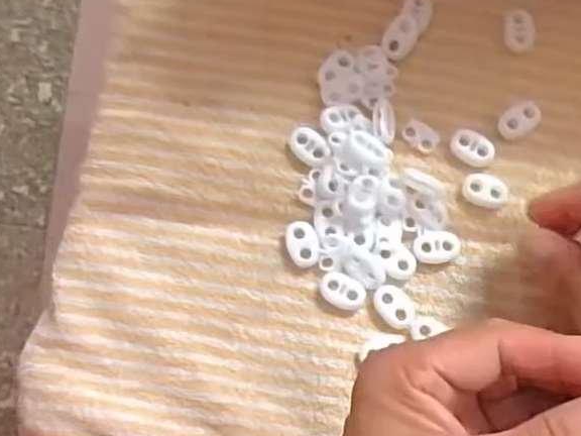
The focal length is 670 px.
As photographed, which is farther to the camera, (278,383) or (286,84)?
(286,84)

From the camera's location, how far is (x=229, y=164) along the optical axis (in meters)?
0.334

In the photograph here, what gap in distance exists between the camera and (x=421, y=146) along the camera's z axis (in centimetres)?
33.4

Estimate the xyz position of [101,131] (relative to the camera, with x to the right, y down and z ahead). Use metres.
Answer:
(-0.092, -0.041, 0.347)

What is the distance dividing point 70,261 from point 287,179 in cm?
11.2

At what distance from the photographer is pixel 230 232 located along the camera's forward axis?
32.9cm

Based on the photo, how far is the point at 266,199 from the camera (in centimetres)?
33.1

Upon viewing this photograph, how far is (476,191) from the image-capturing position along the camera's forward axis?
323 millimetres

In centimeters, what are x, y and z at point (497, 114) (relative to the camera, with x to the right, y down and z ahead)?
(10.5, -5.1, 33.5)

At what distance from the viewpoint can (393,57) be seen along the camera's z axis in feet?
1.114

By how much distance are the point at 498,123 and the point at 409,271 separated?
0.287ft

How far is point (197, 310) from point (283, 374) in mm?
52

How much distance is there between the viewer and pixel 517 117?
0.330 metres

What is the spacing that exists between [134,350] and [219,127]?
115 millimetres

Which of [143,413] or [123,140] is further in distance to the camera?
[123,140]

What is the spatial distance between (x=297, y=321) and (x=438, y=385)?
113 millimetres

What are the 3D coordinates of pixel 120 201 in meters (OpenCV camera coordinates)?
(-0.081, -0.006, 0.335)

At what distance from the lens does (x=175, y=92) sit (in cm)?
33.6

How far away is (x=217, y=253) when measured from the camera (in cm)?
32.7

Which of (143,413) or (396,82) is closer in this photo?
(143,413)
